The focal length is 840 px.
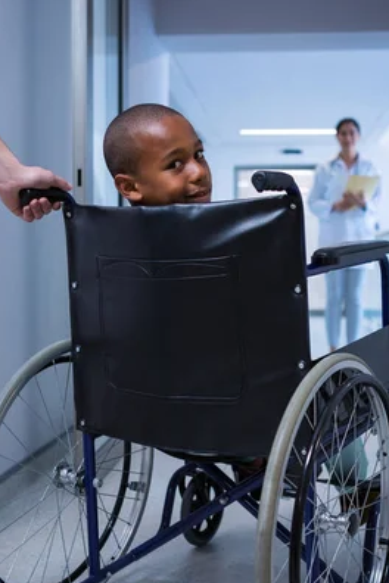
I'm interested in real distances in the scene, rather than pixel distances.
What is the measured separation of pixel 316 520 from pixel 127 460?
62cm

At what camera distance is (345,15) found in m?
4.45

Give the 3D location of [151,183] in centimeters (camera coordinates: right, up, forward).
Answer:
(-7, 18, 138)

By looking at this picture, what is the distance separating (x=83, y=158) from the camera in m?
2.13

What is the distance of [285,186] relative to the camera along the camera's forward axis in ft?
3.56

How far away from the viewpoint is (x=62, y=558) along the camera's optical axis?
5.62ft

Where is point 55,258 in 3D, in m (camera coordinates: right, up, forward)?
(-0.42, 0.10, 2.56)

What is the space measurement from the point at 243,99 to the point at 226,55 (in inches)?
78.7

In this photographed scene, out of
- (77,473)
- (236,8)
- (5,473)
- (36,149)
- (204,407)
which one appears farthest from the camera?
(236,8)

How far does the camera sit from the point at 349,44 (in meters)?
4.82

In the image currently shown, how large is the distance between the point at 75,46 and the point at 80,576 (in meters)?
1.27

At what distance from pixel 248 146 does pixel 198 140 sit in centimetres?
1041

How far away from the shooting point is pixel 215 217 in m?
1.15

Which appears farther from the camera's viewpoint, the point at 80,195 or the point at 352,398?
the point at 80,195

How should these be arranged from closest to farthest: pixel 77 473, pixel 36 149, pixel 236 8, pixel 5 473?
1. pixel 77 473
2. pixel 5 473
3. pixel 36 149
4. pixel 236 8

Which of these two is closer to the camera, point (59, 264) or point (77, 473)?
point (77, 473)

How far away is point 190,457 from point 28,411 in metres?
1.04

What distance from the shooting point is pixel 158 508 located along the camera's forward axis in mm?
2094

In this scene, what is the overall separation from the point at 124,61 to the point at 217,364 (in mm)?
1892

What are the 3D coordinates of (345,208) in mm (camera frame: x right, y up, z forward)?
(825, 454, 4618)

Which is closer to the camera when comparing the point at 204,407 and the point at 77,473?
the point at 204,407

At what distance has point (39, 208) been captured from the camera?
4.04 ft

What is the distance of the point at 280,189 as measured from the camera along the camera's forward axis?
1.09m
